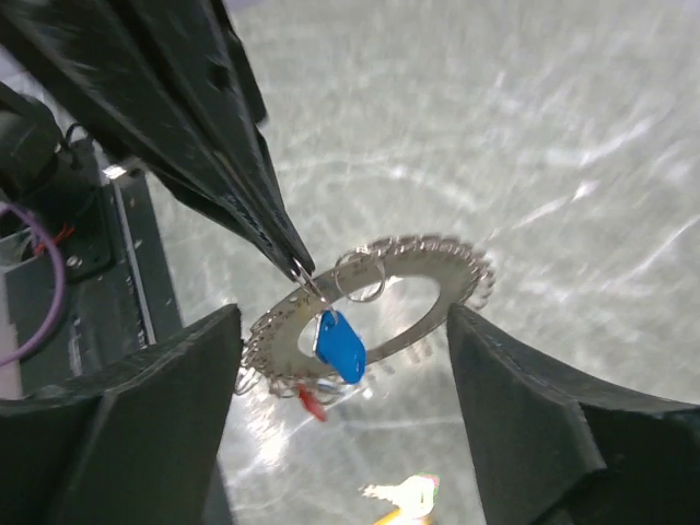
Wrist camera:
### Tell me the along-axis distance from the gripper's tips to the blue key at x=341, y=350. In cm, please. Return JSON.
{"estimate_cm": 1.4}

